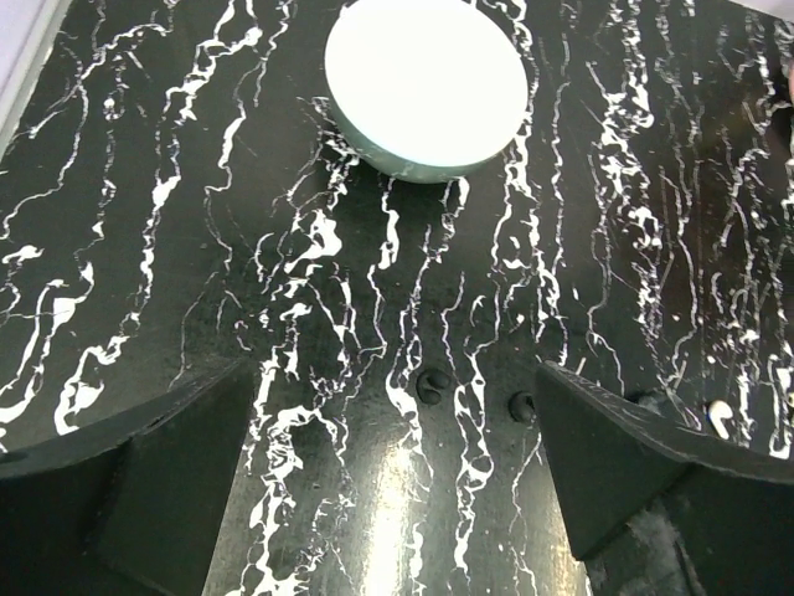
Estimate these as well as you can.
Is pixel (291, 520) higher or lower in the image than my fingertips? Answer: lower
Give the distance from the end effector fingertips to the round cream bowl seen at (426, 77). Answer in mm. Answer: 280 mm
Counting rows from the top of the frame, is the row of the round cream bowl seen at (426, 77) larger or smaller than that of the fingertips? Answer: smaller
